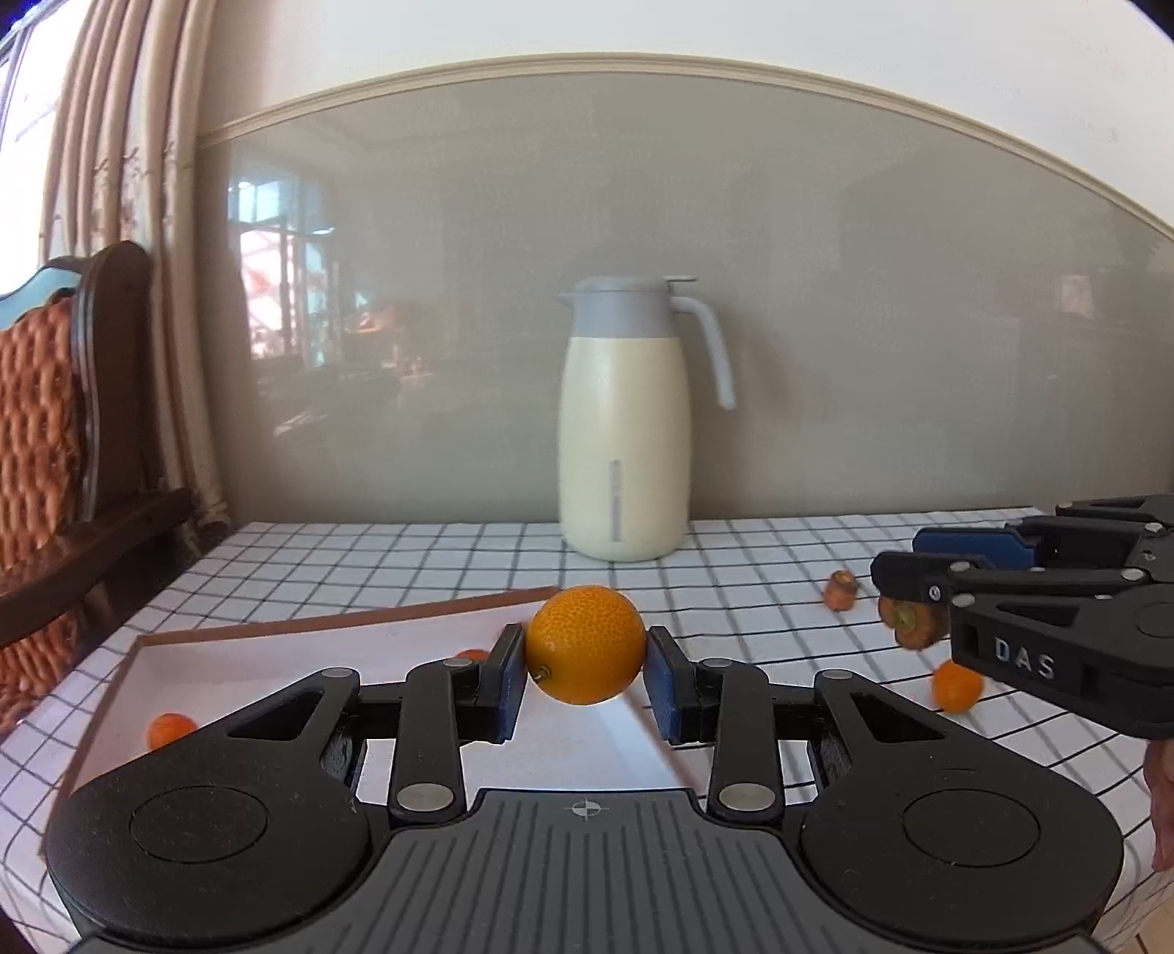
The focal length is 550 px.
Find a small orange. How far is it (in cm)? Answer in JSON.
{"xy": [956, 687], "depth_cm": 28.6}
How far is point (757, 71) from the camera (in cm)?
48.3
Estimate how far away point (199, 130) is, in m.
0.482
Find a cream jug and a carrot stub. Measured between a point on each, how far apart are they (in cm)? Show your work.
Cream jug: pixel (624, 441), depth ≈ 49.3 cm
Carrot stub: pixel (841, 591), depth ≈ 42.9 cm
Offset in the image plane ≈ 22.4 cm
Depth offset = 49.3 - 42.9 = 6.4 cm
Total distance = sqrt(offset in the image plane^2 + depth offset^2) = sqrt(22.4^2 + 6.4^2) = 23.3 cm
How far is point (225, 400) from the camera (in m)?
0.619
